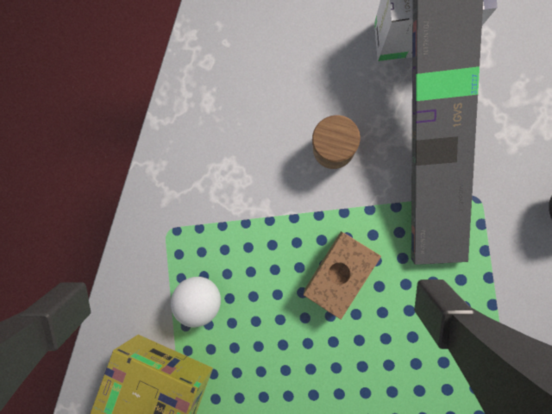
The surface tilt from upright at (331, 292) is 90°.
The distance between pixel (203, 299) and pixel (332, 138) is 169 mm.
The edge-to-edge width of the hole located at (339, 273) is 18 mm.
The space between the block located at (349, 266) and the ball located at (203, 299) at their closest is 74 mm.
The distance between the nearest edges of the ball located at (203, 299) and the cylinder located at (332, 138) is 143 mm.
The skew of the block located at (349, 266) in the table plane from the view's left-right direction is 58°.
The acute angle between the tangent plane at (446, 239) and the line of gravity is 71°.
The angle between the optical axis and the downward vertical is 8°.
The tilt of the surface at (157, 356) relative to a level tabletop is 90°.
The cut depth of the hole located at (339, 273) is 11 mm.
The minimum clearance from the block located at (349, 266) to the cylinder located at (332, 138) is 56 mm.
